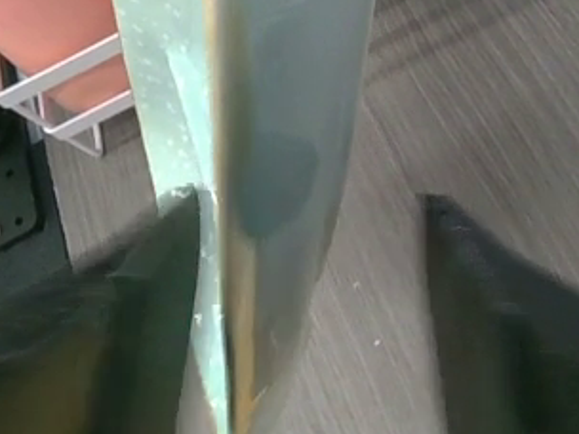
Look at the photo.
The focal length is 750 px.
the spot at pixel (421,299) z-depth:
16.4 inches
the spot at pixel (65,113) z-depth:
19.5 inches
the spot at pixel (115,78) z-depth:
18.1 inches
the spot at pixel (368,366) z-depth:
16.6 inches
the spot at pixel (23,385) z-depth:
2.4 inches
